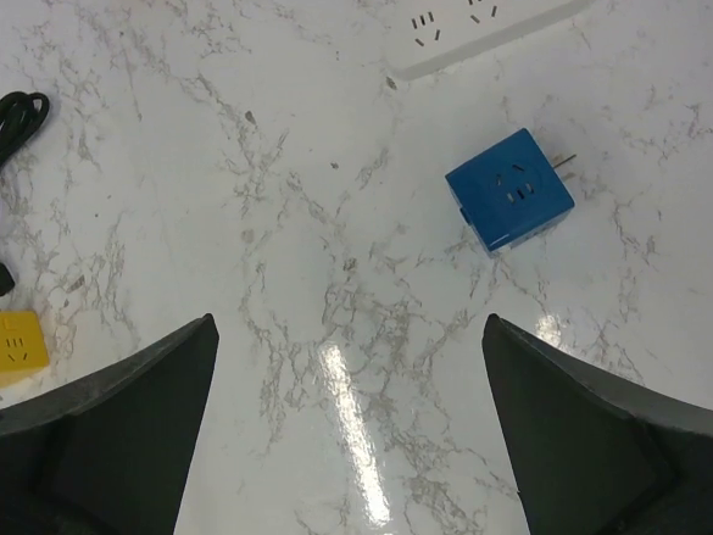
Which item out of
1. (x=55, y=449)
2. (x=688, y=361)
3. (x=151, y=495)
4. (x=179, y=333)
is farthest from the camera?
(x=688, y=361)

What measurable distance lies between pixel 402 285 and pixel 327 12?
0.24 metres

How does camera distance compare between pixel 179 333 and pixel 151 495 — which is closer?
pixel 151 495

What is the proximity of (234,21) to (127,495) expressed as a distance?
0.44 metres

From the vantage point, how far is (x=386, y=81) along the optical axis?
1.268ft

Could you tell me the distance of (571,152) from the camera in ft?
1.12

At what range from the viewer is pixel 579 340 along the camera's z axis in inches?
13.06

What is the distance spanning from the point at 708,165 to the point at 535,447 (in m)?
0.30

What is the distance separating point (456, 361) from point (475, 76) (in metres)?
0.22

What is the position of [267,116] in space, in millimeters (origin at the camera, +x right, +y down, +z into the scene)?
(-78, -133, 416)

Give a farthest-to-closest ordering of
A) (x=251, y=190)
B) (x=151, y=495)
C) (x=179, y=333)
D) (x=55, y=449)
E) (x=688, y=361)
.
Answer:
(x=251, y=190) > (x=688, y=361) > (x=179, y=333) > (x=151, y=495) > (x=55, y=449)

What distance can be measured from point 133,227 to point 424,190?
276 millimetres

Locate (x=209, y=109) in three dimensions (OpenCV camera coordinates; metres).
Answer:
(-0.135, -0.145, 0.434)

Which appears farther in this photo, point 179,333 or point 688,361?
point 688,361

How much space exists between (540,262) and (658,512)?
0.29m

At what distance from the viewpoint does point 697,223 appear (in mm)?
316

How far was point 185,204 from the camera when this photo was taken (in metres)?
0.43

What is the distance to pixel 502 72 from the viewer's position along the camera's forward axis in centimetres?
36.0

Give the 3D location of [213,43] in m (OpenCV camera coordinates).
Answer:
(-0.133, -0.209, 0.438)

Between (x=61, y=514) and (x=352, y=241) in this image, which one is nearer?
(x=61, y=514)

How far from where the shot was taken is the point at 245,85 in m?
0.42

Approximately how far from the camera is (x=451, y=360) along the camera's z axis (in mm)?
356

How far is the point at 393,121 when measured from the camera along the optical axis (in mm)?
382
